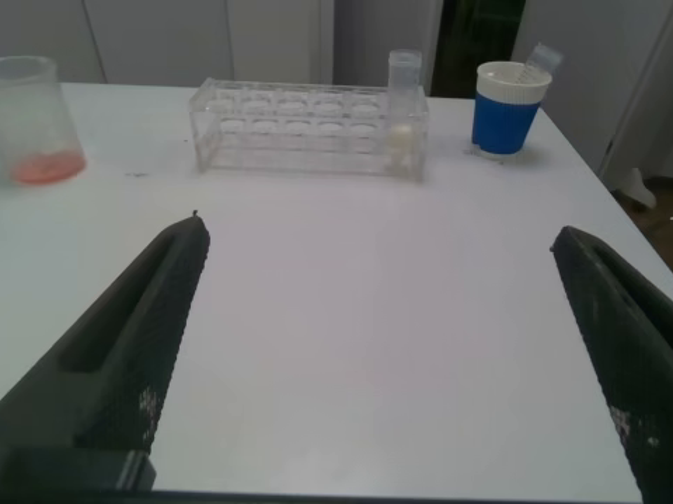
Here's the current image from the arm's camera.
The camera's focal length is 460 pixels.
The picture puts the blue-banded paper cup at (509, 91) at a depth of 47 centimeters.
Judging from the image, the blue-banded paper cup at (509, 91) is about 11 centimeters long.
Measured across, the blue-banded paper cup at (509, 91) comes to 6 centimeters.
